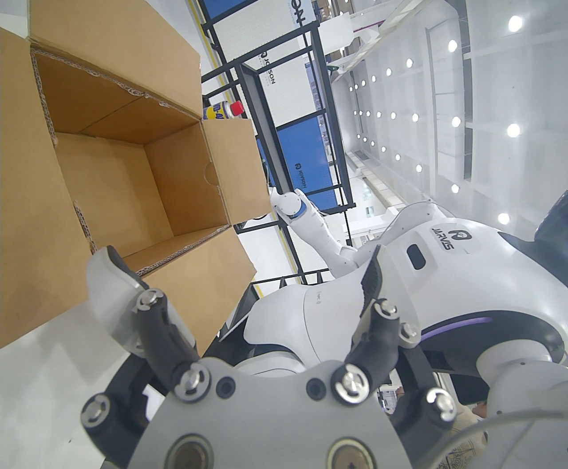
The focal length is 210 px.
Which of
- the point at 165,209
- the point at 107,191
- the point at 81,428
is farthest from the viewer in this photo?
the point at 165,209

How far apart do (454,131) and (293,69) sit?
3.158 metres

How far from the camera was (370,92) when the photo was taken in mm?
5526

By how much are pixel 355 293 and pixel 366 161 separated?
21.860ft

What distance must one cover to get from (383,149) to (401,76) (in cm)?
173.2

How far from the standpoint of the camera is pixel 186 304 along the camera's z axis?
26.3 centimetres

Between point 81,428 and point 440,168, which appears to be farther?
point 440,168

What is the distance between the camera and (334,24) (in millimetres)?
3585

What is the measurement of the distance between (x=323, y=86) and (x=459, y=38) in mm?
4179

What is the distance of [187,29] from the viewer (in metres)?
2.068

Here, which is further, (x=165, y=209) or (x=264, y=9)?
(x=264, y=9)

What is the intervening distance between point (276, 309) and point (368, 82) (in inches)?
276.33

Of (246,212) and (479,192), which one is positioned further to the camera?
(479,192)

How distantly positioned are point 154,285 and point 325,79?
1.008m

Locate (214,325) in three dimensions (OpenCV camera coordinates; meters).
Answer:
(-0.079, 0.121, 0.292)

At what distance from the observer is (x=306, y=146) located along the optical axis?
9.976ft

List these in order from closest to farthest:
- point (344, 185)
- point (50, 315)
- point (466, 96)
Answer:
point (50, 315), point (344, 185), point (466, 96)

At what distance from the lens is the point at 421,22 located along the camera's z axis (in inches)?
133.95

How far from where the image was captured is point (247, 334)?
1.911 ft

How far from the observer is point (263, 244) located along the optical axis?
283.4 cm

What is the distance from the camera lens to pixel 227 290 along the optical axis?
0.355 meters

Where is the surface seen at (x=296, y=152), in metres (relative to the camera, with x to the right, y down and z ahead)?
(0.370, -1.251, 3.099)

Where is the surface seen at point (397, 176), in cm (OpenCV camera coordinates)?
(321.9, -157.5, 530.9)
